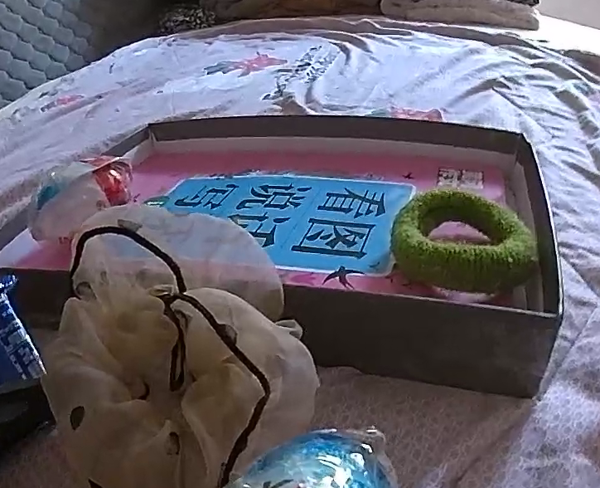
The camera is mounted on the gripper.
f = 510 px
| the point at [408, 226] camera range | 0.233 m |
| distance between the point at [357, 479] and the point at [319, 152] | 0.304 m |
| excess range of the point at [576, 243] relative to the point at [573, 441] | 0.117 m |
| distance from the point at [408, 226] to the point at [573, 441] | 0.121 m |
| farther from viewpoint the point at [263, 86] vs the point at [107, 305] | the point at [263, 86] |
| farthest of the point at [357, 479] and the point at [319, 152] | the point at [319, 152] |
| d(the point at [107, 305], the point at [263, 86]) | 0.459 m |
